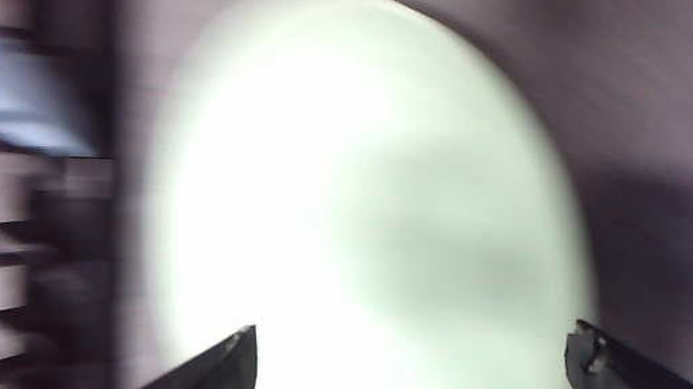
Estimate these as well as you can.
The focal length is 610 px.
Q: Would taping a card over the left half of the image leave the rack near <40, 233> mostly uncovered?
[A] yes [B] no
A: B
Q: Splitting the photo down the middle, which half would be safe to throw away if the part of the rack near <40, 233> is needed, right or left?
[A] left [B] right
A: B
